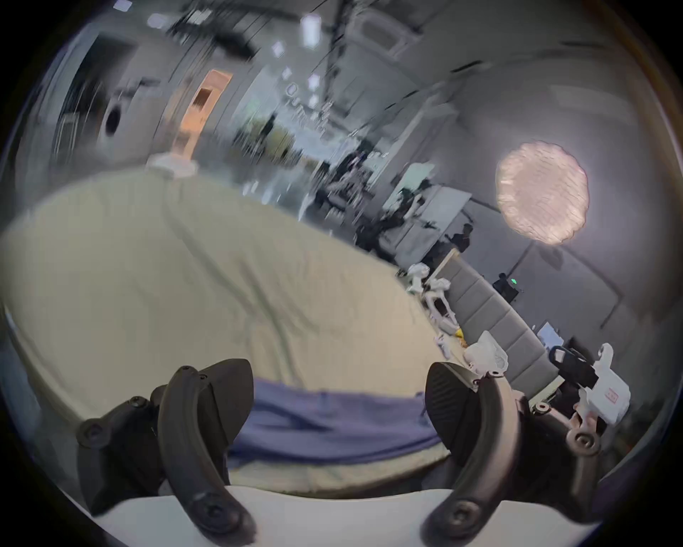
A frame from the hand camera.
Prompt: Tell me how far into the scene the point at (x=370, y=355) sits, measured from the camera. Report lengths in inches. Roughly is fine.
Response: 19 inches

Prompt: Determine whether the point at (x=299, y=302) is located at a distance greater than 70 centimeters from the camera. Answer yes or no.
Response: No

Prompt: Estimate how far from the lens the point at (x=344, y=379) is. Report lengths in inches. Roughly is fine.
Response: 15 inches

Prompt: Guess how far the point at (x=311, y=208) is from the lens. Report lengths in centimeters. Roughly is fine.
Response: 365 centimeters

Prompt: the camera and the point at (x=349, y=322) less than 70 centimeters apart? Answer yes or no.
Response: Yes

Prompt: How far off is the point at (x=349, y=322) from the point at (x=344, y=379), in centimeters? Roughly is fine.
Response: 19 centimeters

